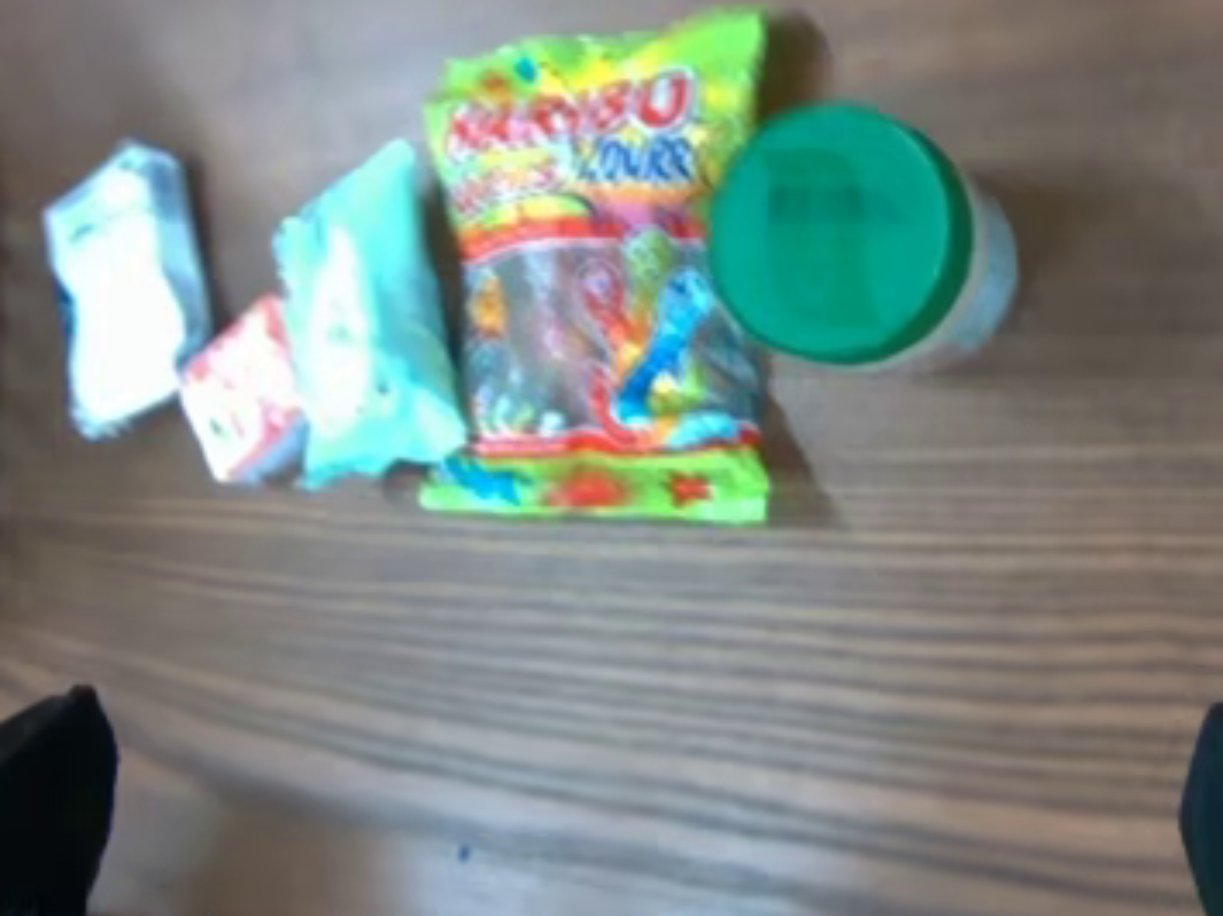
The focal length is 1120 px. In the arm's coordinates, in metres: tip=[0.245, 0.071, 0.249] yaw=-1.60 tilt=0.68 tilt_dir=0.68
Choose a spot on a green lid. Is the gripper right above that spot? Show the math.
Green lid: at (838, 208)
Where the gripper would land: (1069, 517)
Error right in the image ≈ -0.042 m
Error up in the image ≈ 0.082 m
Image right, in the arm's axes = (cos(yaw), sin(yaw)) = (cos(-1.60), sin(-1.60)) = (-0.029, -1.000)
Image up, in the arm's axes = (-sin(yaw), cos(yaw)) = (1.000, -0.029)
Move = error right × image right + error up × image up = -0.042 × (-0.029, -1.000) + 0.082 × (1.000, -0.029) = (0.083, 0.040) m
Goal = tip + move = (0.245, 0.071) + (0.083, 0.040) = (0.328, 0.111) m
Distance to move = √(0.083² + 0.040²) = 0.092 m
Lined up (within 0.02 m)? 0.092 ≥ 0.02, so no
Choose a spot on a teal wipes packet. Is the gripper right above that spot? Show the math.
Teal wipes packet: at (363, 308)
Where the gripper would land: (1069, 517)
Error right in the image ≈ -0.244 m
Error up in the image ≈ 0.070 m
Image right, in the arm's axes = (cos(yaw), sin(yaw)) = (cos(-1.60), sin(-1.60)) = (-0.029, -1.000)
Image up, in the arm's axes = (-sin(yaw), cos(yaw)) = (1.000, -0.029)
Move = error right × image right + error up × image up = -0.244 × (-0.029, -1.000) + 0.070 × (1.000, -0.029) = (0.077, 0.242) m
Goal = tip + move = (0.245, 0.071) + (0.077, 0.242) = (0.322, 0.313) m
Distance to move = √(0.077² + 0.242²) = 0.254 m
Lined up (within 0.02 m)? 0.254 ≥ 0.02, so no
